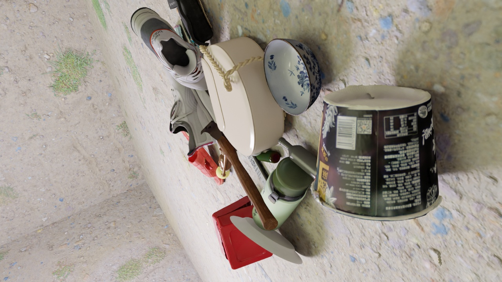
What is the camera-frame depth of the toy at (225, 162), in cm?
97.1
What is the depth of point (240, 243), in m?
0.905
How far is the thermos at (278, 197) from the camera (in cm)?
70.9
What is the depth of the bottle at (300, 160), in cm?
60.6
